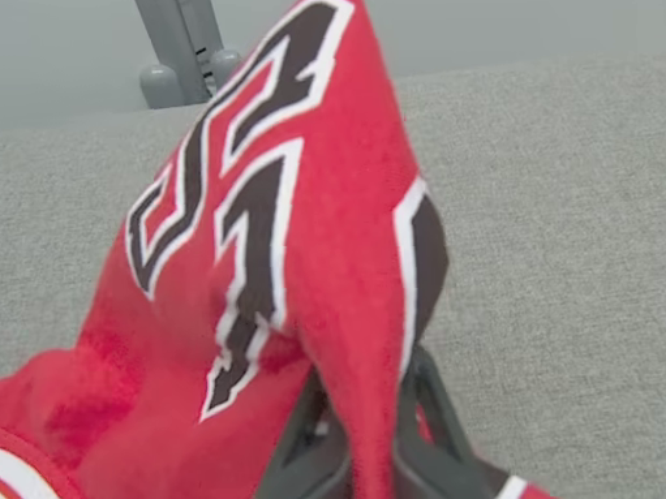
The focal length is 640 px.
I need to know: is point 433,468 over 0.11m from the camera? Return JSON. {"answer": false}
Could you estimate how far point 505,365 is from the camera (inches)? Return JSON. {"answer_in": 9.5}
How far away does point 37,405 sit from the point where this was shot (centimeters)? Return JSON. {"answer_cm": 18.8}
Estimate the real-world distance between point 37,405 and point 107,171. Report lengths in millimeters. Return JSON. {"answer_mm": 190}
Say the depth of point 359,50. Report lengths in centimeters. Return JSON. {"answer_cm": 9.8}
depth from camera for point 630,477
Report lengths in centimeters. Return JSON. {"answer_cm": 20.9}
